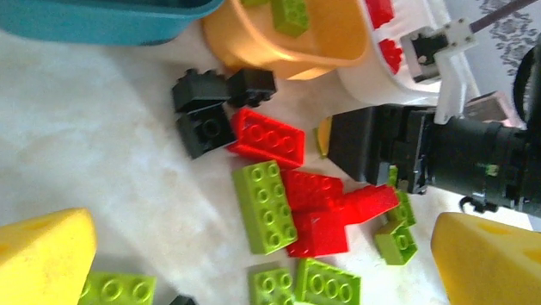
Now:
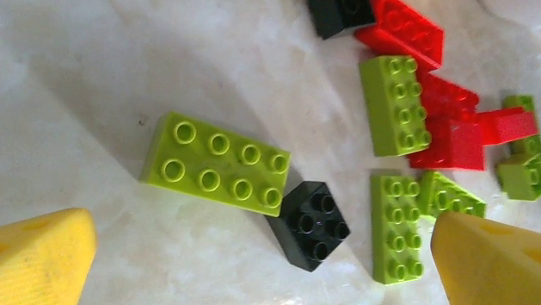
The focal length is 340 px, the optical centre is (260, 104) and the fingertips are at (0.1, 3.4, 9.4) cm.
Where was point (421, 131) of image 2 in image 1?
[287, 227]
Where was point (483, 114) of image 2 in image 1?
[349, 195]
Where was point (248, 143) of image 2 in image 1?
[109, 279]
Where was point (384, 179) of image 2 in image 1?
[258, 277]
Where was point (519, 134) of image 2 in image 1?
[380, 210]
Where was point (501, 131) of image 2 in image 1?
[361, 211]
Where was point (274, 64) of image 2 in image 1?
[146, 189]
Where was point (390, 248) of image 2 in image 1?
out of view
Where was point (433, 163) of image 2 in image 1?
[301, 254]
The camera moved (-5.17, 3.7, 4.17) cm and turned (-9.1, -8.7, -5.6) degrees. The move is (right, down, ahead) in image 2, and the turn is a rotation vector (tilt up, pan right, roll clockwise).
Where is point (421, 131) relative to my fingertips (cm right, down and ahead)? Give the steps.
Match in image 1: (287, 227)
Lens distortion: small
Without the rotation = (287, 227) rotated by (9.1, 8.7, 5.6) degrees = (328, 175)
Parallax in x = 328 − 421 = -93 px
Pixels from centre = 328 − 260 = 68 px
Depth = (focal length × move right − pixels from centre × move ahead) / parallax = (340 × (-5.17) − 68 × 4.17) / (-93) = (-1757.8 − 283.56) / (-93) = -2041.36 / (-93) = 22.0 cm
Right of the camera = (x − centre x) × depth / focal length = (421 − 260) × 22.0 / 340 = 10.4 cm
Down from the camera = (y − centre y) × depth / focal length = (131 − 104) × 22.0 / 340 = 1.7 cm
Offset = (right, down, depth) − fingertips = (10.4, 1.7, 22.0) − (0.1, 3.4, 9.4) = (10.3, -1.7, 12.6) cm
Would the fingertips close on that exact spot? no
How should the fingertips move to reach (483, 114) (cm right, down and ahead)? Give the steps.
Match in image 1: (349, 195)
Lens distortion: small
Without the rotation = (349, 195) rotated by (9.1, 8.7, 5.6) degrees = (396, 153)
Parallax in x = 396 − 483 = -87 px
Pixels from centre = 396 − 260 = 136 px
Depth = (focal length × move right − pixels from centre × move ahead) / parallax = (340 × (-5.17) − 136 × 4.17) / (-87) = (-1757.8 − 567.12) / (-87) = -2324.92 / (-87) = 26.7 cm
Right of the camera ≈ 17.7 cm
Down from the camera ≈ 0.8 cm
Offset = (right, down, depth) − fingertips = (17.7, 0.8, 26.7) − (0.1, 3.4, 9.4) = (17.6, -2.6, 17.3) cm
Would the fingertips close on that exact spot? no
